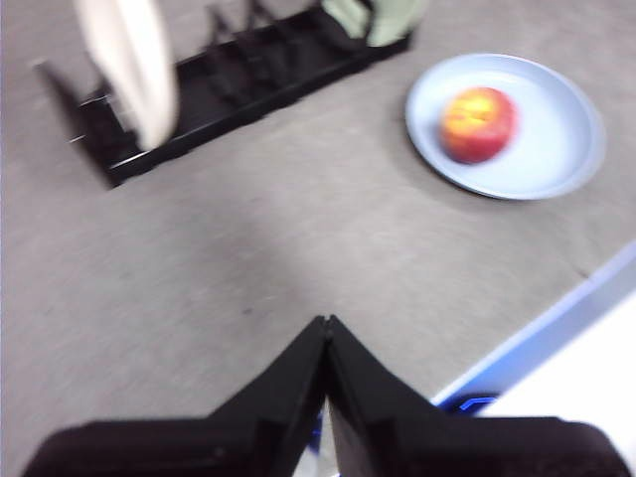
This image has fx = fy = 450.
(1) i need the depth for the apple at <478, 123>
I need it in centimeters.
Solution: roughly 44.5 centimeters
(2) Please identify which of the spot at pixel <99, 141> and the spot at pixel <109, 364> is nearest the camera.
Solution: the spot at pixel <109, 364>
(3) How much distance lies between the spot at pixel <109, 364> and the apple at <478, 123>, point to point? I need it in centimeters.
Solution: roughly 40.8 centimeters
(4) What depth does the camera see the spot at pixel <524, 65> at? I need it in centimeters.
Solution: roughly 52.5 centimeters
